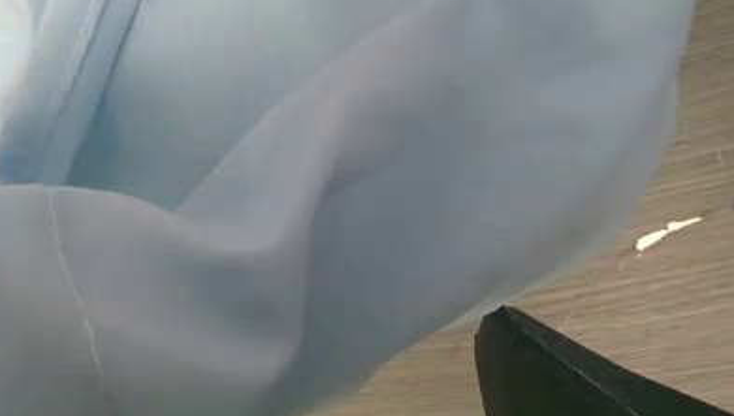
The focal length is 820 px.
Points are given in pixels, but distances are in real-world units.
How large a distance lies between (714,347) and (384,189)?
26.7cm

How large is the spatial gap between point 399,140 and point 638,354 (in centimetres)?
26.7

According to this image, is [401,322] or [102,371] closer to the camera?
[102,371]

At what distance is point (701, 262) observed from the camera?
35.3 centimetres

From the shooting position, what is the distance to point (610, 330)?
371 mm

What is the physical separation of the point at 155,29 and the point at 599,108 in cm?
12.2

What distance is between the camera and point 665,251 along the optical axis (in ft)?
1.171

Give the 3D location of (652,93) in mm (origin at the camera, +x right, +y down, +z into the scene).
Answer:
(56, -23, 170)

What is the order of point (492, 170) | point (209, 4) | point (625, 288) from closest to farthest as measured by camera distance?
1. point (492, 170)
2. point (209, 4)
3. point (625, 288)

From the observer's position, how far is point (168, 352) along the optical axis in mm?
93

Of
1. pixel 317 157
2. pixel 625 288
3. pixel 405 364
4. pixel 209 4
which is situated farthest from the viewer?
pixel 405 364

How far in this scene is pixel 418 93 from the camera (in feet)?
0.461

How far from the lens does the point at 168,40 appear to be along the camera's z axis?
0.222m

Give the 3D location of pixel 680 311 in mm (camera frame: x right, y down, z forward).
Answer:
(130, 44, 359)

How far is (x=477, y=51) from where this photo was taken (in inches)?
5.88

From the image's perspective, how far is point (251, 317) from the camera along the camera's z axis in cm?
10.4

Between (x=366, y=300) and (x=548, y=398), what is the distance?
0.034 m

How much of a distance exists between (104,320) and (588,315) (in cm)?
31.3

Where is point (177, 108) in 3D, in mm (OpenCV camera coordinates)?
(-54, -28, 227)

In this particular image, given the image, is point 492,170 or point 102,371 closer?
point 102,371

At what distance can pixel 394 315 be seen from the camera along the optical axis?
0.465 ft

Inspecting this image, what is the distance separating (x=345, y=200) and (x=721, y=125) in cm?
25.4
